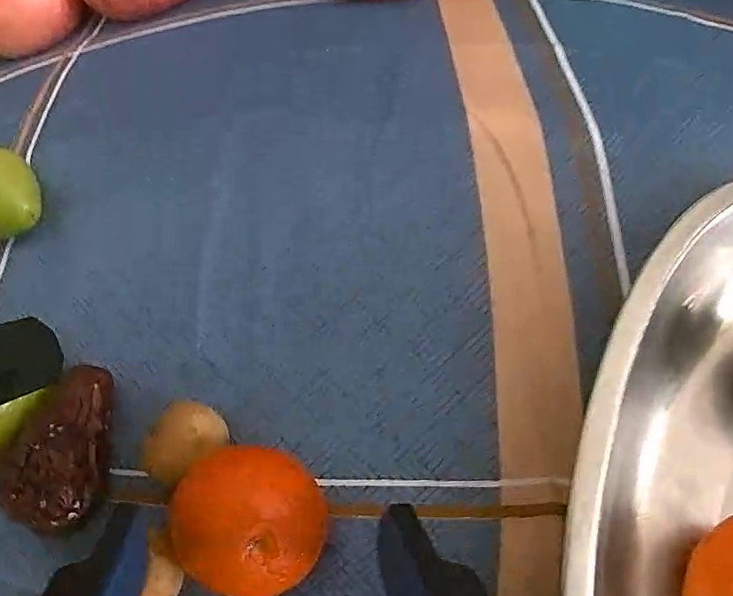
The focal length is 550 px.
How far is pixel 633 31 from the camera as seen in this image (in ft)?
0.707

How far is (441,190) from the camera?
179 mm

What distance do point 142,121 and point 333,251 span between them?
0.113m

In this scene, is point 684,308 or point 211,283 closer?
point 684,308

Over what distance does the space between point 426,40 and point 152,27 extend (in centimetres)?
14.7

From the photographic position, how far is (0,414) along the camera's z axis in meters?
0.136

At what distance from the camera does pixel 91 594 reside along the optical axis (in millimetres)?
71

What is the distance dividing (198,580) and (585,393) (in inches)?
4.64

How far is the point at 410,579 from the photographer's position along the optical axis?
0.287 feet

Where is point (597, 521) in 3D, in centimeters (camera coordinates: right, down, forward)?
(5.3, 4.6, 10.5)

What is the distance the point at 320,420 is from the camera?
0.152 m

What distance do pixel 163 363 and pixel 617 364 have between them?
13.3 cm

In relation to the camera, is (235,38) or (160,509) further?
(235,38)

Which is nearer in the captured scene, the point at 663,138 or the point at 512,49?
the point at 663,138

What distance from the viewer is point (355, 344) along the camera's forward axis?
0.161 m

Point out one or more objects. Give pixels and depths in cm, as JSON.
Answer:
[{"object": "orange tangerine", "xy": [249, 522], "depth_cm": 11.4}, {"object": "steel plate", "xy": [660, 335], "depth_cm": 13.2}]

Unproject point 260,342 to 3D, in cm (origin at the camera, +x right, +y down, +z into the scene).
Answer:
(-3.2, 1.4, 16.4)

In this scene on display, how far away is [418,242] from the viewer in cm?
17.3
